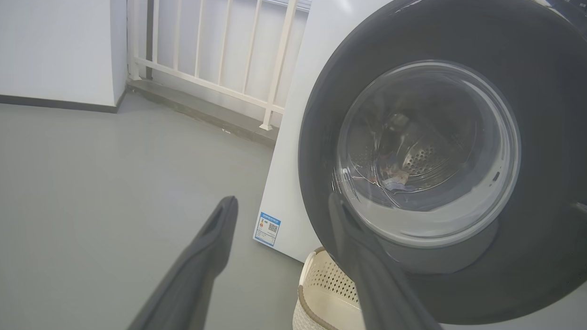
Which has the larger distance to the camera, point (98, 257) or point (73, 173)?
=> point (73, 173)
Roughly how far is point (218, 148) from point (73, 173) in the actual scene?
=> 63.3 centimetres
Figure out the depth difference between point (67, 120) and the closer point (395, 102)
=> 67.0 centimetres
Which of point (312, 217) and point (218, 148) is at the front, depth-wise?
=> point (312, 217)
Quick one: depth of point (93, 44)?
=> 119.9 centimetres
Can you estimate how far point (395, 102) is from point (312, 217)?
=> 32.2 centimetres
